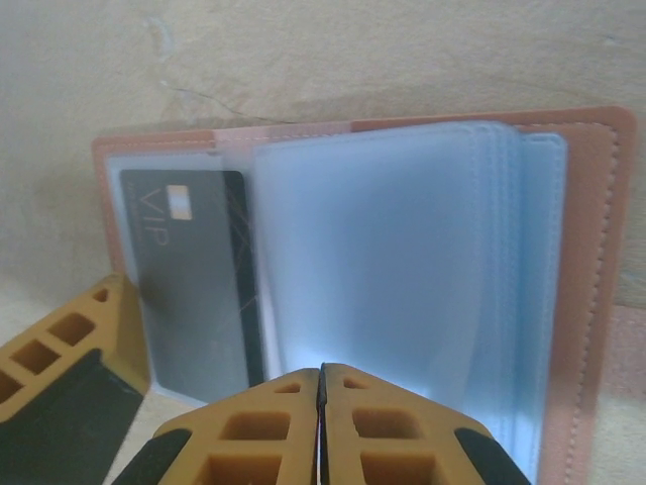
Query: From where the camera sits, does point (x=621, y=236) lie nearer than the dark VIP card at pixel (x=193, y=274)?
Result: yes
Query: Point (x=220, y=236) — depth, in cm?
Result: I'd say 12.5 cm.
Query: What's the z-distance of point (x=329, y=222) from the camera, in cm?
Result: Roughly 10.5 cm.
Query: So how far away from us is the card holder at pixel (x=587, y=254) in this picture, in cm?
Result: Close to 8.5 cm.
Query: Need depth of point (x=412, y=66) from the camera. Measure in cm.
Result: Maybe 9.2 cm.
